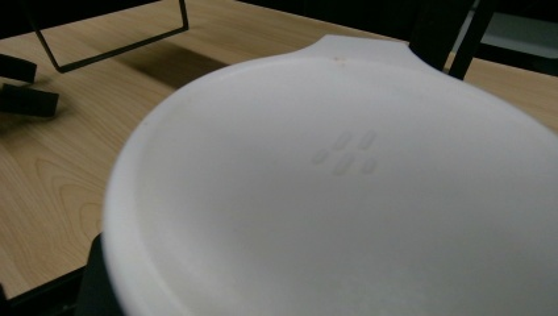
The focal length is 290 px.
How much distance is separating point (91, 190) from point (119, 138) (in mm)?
55

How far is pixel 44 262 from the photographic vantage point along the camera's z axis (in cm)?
15.8

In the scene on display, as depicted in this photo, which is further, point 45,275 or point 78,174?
point 78,174

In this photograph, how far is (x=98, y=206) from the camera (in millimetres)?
186

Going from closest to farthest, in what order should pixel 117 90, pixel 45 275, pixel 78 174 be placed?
pixel 45 275, pixel 78 174, pixel 117 90

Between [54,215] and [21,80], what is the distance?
0.655ft

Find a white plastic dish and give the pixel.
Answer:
(341, 198)

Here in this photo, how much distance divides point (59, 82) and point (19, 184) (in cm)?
15.5

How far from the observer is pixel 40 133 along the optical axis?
0.795 feet

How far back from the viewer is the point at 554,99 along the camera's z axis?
11.06 inches

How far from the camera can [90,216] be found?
180 mm

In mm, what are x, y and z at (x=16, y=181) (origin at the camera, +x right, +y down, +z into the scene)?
(-187, 17, 202)

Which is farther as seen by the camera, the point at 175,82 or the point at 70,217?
the point at 175,82

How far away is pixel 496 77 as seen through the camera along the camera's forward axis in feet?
1.04

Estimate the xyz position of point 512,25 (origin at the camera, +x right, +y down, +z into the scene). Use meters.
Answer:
(0.984, -0.555, 1.196)

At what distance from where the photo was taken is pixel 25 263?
0.518 ft

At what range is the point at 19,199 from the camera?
0.19 metres

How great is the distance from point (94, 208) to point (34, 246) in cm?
3.5
